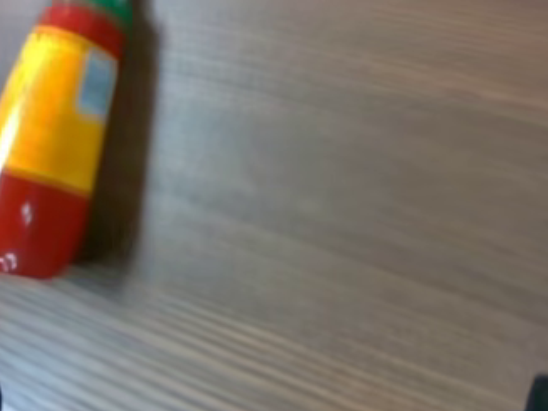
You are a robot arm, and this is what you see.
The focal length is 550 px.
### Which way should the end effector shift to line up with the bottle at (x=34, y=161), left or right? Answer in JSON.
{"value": "left"}

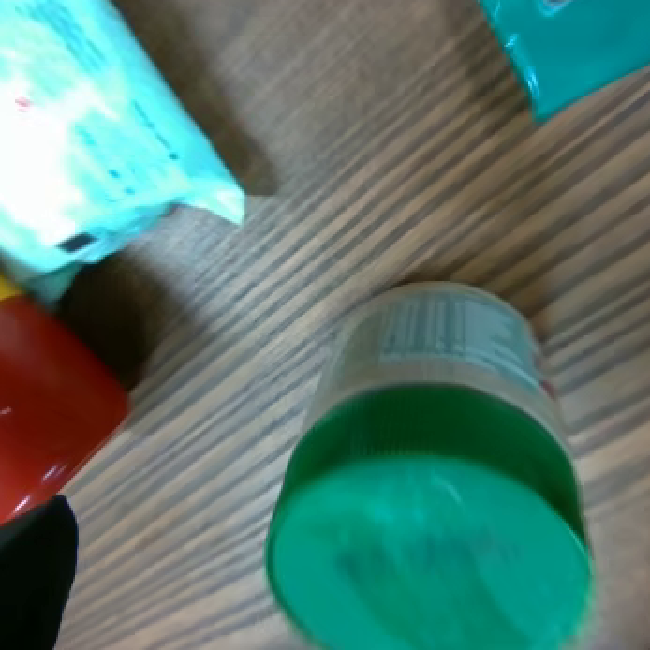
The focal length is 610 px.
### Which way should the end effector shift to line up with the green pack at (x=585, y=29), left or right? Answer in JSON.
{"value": "right"}

